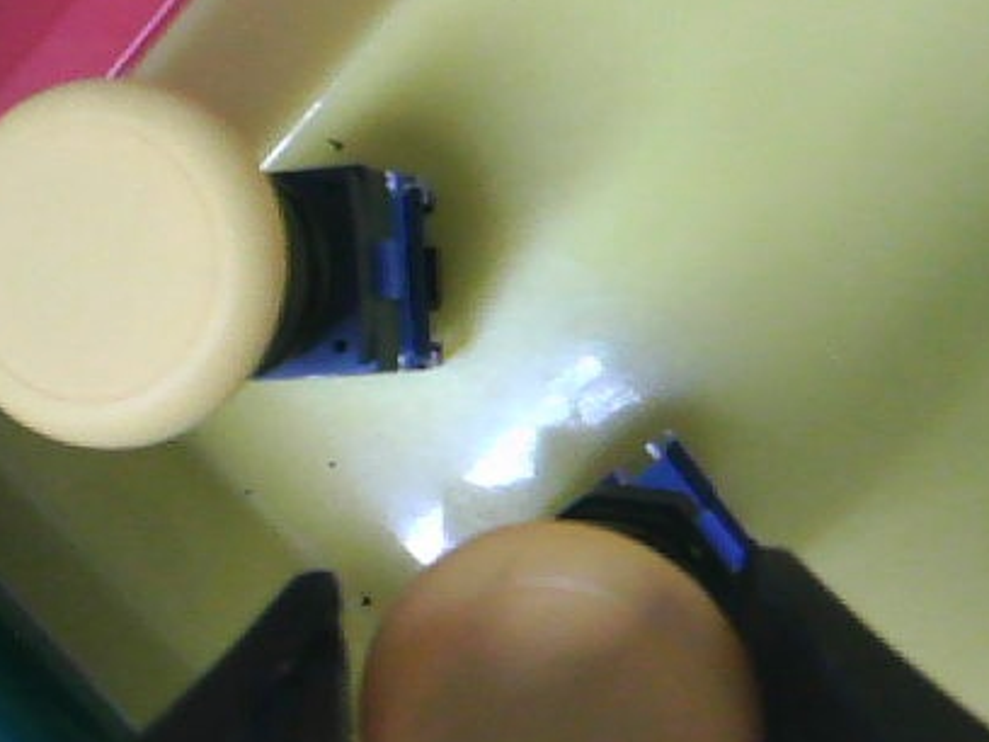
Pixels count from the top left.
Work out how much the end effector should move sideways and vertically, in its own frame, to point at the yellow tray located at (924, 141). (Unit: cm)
Right: 5.7 centimetres, up: 3.3 centimetres.
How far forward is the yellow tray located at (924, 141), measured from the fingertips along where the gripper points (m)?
~0.085 metres.
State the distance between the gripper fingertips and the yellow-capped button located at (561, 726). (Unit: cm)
~1.4 centimetres.
